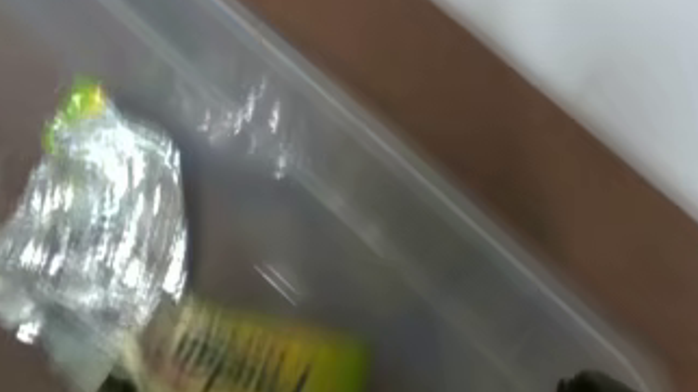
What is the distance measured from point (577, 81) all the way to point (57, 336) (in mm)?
250

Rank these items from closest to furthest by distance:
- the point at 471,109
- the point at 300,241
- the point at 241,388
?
1. the point at 241,388
2. the point at 300,241
3. the point at 471,109

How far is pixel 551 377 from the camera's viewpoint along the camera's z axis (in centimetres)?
27.5

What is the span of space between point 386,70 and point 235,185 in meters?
0.091

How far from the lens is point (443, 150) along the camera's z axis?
30.2 cm

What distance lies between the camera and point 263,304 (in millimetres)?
251

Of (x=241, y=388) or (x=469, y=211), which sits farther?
(x=469, y=211)

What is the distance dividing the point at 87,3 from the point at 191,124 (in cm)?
6.9

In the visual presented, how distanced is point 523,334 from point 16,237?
0.186 metres

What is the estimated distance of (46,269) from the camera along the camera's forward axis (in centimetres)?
20.2

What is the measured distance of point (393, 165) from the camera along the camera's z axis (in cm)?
29.2

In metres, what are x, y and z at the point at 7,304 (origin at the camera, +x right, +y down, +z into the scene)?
(-0.098, 0.031, 0.194)

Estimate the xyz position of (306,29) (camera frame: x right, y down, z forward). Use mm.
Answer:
(-19, -74, 307)

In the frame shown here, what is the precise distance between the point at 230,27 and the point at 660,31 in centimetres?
17.2

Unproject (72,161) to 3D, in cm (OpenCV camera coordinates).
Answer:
(-9.1, -1.1, 22.2)

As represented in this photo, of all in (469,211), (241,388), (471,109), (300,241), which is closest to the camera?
(241,388)

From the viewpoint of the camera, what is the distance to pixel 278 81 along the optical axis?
0.924 feet

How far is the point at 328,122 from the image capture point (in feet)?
0.946

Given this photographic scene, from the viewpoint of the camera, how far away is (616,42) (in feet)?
1.013

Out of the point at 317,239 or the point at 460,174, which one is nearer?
the point at 317,239

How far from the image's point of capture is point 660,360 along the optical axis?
0.955ft

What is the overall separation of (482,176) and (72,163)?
166 mm

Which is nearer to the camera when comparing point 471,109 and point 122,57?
point 122,57
